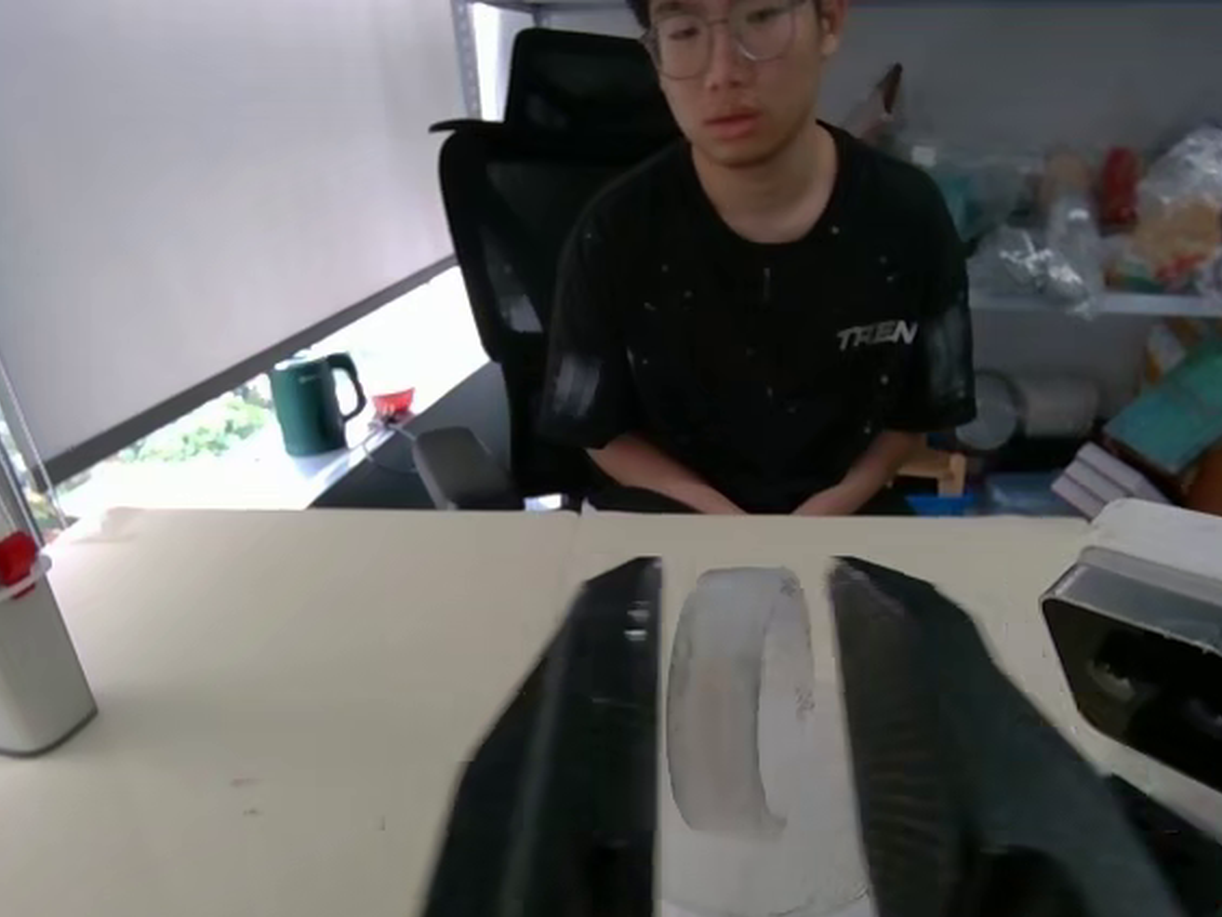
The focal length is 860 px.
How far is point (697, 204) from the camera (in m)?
0.856
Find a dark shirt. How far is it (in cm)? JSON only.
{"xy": [760, 362], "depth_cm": 91.5}
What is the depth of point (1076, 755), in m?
0.067
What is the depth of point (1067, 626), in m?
0.159
